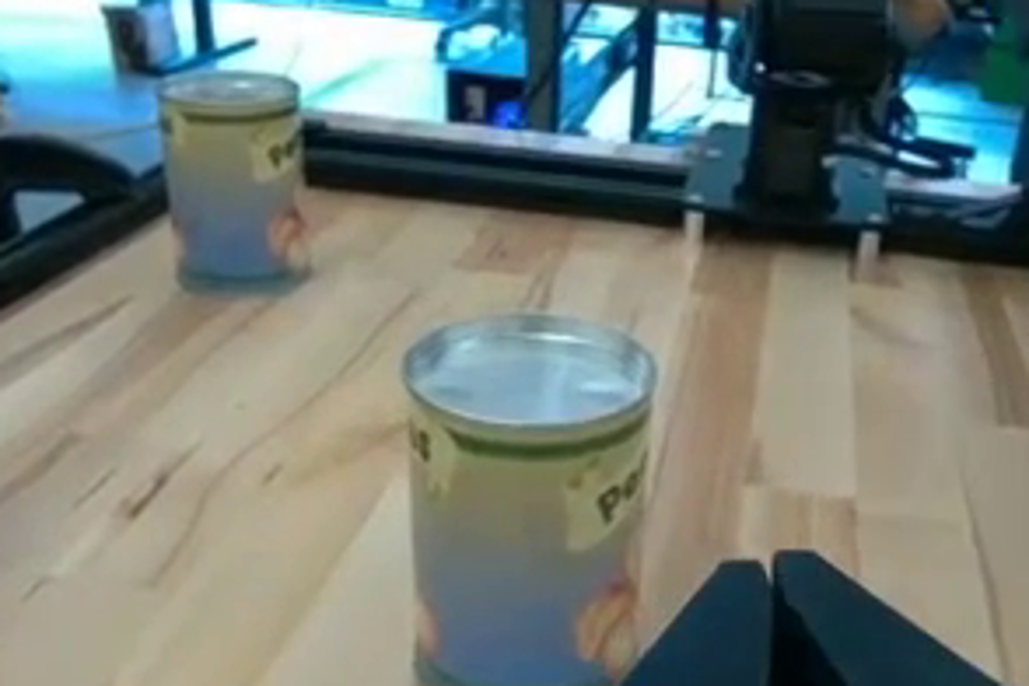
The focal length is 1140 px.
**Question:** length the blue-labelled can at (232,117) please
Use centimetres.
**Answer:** 10.4 centimeters.

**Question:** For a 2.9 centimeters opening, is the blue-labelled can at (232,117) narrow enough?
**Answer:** No.

